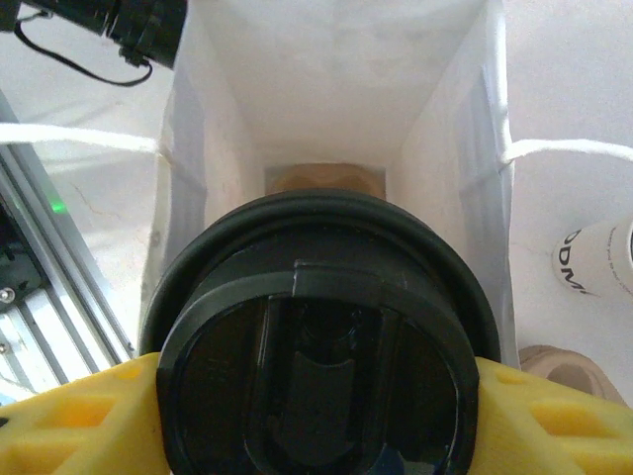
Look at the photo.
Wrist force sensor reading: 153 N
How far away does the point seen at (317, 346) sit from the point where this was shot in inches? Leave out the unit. 2.9
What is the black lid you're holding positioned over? An open white bag
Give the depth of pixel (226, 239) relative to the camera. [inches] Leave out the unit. 3.4
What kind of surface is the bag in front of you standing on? A pale, whitish surface
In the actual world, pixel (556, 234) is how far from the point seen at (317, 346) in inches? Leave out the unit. 15.9
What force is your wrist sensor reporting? My wrist force sensor is reporting 153 N.
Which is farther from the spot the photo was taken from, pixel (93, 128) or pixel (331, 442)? pixel (93, 128)
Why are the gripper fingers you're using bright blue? The gripper fingers aren't blue; they're yellow.
